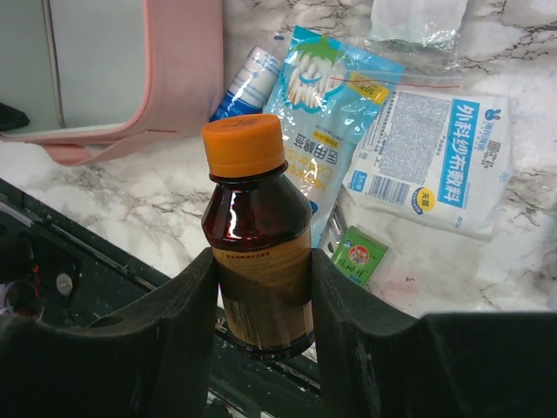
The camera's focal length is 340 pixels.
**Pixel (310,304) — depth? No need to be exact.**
The camera is 142 millimetres from pixel (310,304).

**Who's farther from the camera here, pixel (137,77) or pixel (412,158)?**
I think pixel (137,77).

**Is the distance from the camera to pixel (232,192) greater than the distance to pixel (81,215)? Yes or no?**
no

